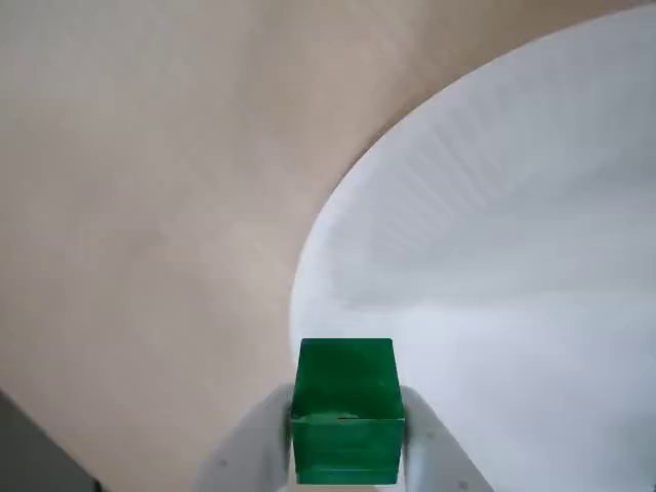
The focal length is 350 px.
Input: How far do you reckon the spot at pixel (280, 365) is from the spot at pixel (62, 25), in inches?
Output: ~7.0in
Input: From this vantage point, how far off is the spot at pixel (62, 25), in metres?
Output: ~0.143m
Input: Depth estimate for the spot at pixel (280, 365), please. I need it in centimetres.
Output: ~18.5cm
